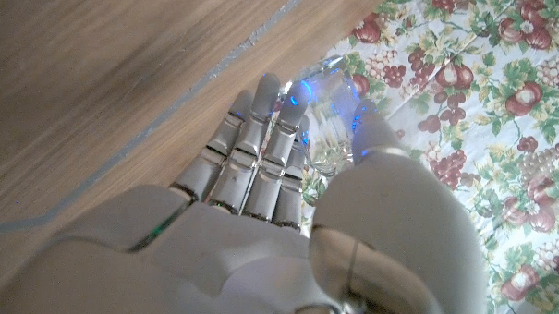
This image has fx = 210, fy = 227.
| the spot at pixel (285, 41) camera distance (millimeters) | 334 |
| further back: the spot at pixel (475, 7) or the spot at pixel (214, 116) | spot at pixel (475, 7) |
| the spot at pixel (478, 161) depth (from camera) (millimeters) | 498 |
